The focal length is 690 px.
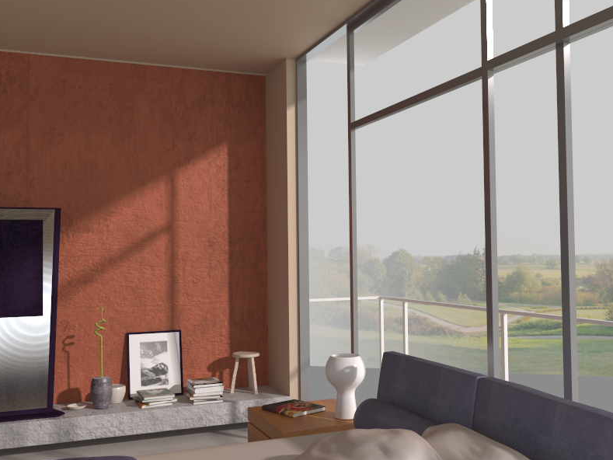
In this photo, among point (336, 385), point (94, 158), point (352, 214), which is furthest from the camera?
point (94, 158)

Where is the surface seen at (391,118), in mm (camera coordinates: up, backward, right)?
(3715, -22873, 2823)

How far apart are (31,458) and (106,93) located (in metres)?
2.97

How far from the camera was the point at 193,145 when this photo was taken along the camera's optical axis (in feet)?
20.3

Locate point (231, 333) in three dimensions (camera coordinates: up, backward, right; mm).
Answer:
(-938, -6261, -680)

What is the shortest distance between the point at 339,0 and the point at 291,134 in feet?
5.08

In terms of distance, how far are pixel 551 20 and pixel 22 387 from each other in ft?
66.9

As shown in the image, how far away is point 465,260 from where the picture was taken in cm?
2195

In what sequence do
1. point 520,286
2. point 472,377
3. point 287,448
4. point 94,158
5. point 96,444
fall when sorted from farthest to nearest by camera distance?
1. point 520,286
2. point 94,158
3. point 96,444
4. point 287,448
5. point 472,377

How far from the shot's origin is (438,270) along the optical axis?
72.9 ft

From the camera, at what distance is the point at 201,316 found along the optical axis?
617 cm

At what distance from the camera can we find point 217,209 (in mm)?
6258

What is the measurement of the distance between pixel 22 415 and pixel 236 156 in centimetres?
277

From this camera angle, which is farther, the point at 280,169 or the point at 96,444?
the point at 280,169

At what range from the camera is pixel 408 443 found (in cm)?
248

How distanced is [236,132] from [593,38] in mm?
18090

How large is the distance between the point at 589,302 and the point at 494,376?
62.5 ft

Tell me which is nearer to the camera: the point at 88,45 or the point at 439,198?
the point at 88,45

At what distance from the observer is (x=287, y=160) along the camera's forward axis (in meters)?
5.91

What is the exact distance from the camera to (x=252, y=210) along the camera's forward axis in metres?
6.37

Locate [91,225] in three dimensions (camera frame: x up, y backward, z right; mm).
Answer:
(36, -5864, -1808)

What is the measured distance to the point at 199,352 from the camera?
6.15m
